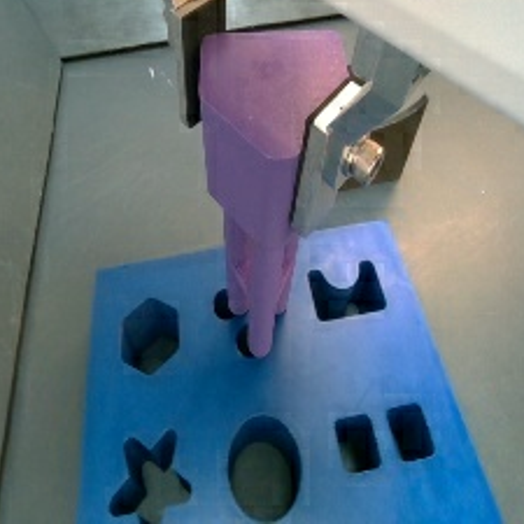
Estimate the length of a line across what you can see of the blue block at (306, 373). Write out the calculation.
Actual span ≈ 22.9 cm
Opposite edges: (89, 373), (443, 373)
Apparent span = 443 - 89 = 354 px
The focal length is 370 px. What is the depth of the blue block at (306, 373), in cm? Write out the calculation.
Depth = focal length * actual span / apparent span = 370 * 22.9 / 354 = 23.9 cm
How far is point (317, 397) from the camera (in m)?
0.23
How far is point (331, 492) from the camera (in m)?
0.20
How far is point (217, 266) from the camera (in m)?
0.27
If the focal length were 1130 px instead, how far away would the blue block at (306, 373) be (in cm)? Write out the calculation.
Depth = focal length * actual span / apparent span = 1130 * 22.9 / 354 = 73.1 cm
